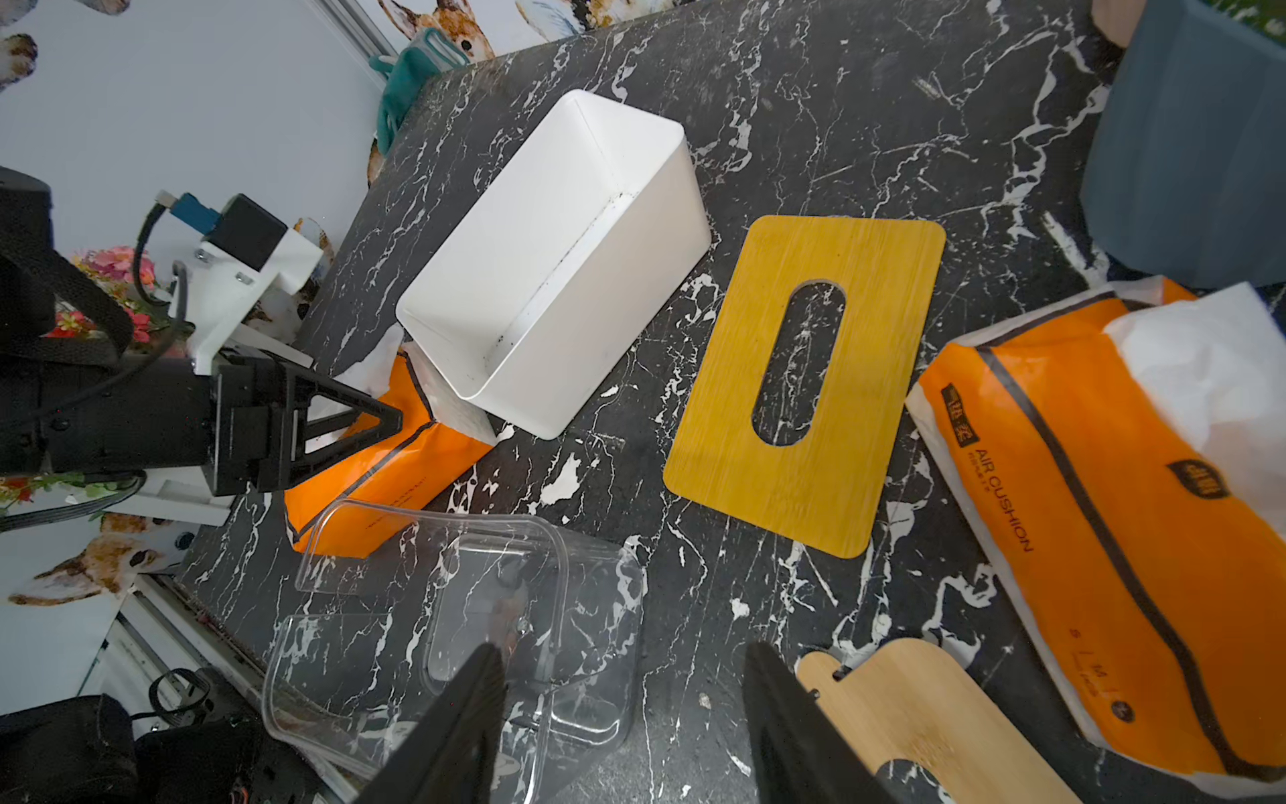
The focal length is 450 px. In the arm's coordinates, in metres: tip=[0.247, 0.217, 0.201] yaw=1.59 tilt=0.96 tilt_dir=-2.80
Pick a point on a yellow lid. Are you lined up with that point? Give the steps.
Yellow lid: at (808, 383)
Where the gripper would land, going straight down: (765, 644)
Offset right in the picture ≈ 0.045 m
Offset up in the picture ≈ 0.143 m
Picture right, in the arm's axes = (cos(yaw), sin(yaw)) = (cos(1.59), sin(1.59)) = (-0.019, 1.000)
Picture up, in the arm's axes = (-sin(yaw), cos(yaw)) = (-1.000, -0.019)
Move = offset right * picture right + offset up * picture up = 0.045 * (-0.019, 1.000) + 0.143 * (-1.000, -0.019) = (-0.144, 0.042) m
New position = tip + move = (0.247, 0.217) + (-0.144, 0.042) = (0.103, 0.259) m
Distance to move = sqrt((-0.144)^2 + 0.042^2) = 0.150 m
Lined up (within 0.02 m)? 0.150 >= 0.02, so no
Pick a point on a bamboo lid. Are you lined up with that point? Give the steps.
Bamboo lid: at (925, 701)
Where the gripper would land, going straight down: (765, 644)
Offset right in the picture ≈ 0.073 m
Offset up in the picture ≈ -0.021 m
Picture right, in the arm's axes = (cos(yaw), sin(yaw)) = (cos(1.59), sin(1.59)) = (-0.019, 1.000)
Picture up, in the arm's axes = (-sin(yaw), cos(yaw)) = (-1.000, -0.019)
Move = offset right * picture right + offset up * picture up = 0.073 * (-0.019, 1.000) + (-0.021) * (-1.000, -0.019) = (0.020, 0.073) m
New position = tip + move = (0.247, 0.217) + (0.020, 0.073) = (0.267, 0.290) m
Distance to move = sqrt(0.020^2 + 0.073^2) = 0.076 m
Lined up (within 0.02 m)? 0.076 >= 0.02, so no
